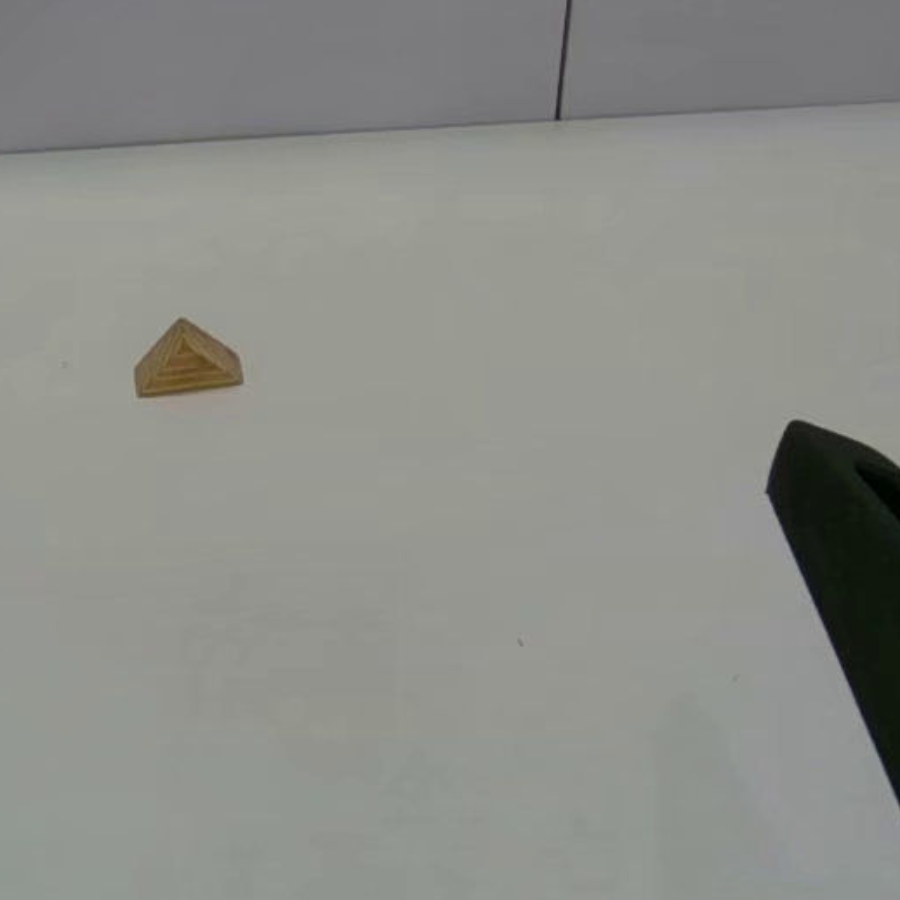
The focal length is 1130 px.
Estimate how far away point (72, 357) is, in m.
0.530
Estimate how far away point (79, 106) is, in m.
0.697
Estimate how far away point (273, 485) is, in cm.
45.2
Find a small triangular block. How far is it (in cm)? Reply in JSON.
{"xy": [190, 360], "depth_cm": 50.0}
